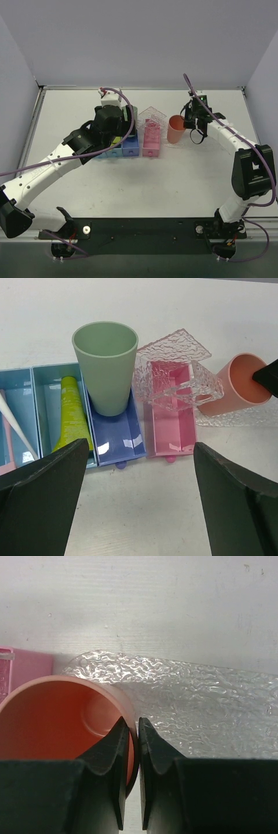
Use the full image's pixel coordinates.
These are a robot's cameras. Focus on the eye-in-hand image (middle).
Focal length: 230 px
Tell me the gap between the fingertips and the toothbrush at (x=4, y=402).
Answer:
Approximately 11.2 in.
